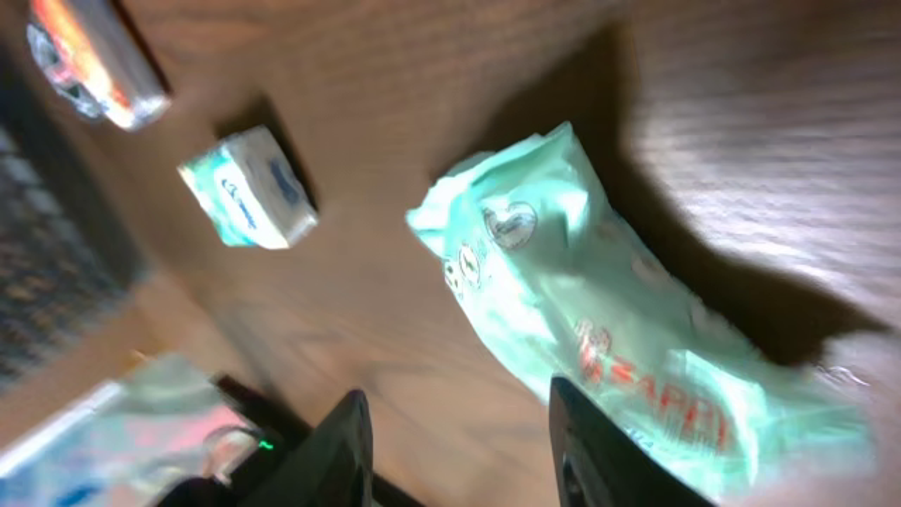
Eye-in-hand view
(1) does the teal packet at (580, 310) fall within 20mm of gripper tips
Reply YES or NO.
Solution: NO
